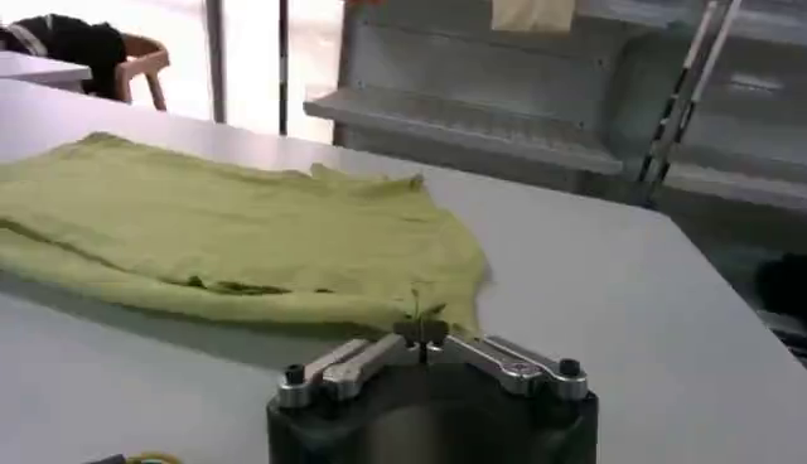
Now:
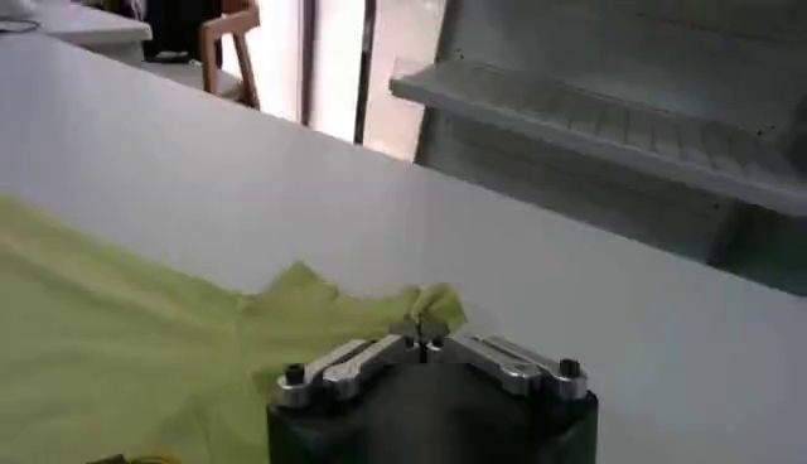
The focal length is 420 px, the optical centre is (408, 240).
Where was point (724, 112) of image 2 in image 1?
[557, 111]
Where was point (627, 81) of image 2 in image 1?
[488, 92]
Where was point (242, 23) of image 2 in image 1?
[154, 63]
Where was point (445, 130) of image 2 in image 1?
[353, 143]
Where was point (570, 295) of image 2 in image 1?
[439, 196]
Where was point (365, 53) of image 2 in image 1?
[282, 84]
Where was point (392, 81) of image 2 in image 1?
[305, 103]
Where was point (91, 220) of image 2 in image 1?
[147, 178]
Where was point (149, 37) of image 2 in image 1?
[89, 77]
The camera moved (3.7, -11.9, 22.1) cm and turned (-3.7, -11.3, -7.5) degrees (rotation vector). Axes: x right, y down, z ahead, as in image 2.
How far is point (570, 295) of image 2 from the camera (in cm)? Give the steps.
Match in image 1: (439, 196)
Lens distortion: small
With the camera's turn undone = (439, 196) rotated by (3.7, 11.3, 7.5) degrees = (533, 176)
Shift in y = 176 - 295 = -119 px
Pixels from centre = 176 - 240 = -64 px
Depth = (focal length * move down - pixels from centre * move ahead) / shift = (420 * (-11.9) - (-64) * 22.1) / (-119) = (-4998 - (-1414.4)) / (-119) = -3583.6 / (-119) = 30.1 cm
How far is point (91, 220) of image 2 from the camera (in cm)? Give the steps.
Match in image 1: (147, 178)
Lens distortion: small
With the camera's turn undone = (147, 178) rotated by (3.7, 11.3, 7.5) degrees = (259, 131)
Shift in x = 259 - 91 = 168 px
Pixels from centre = 259 - 408 = -149 px
Depth = (focal length * move right - pixels from centre * move ahead) / shift = (420 * 3.7 - (-149) * 22.1) / 168 = (1554 - (-3292.9)) / 168 = 4846.9 / 168 = 28.9 cm
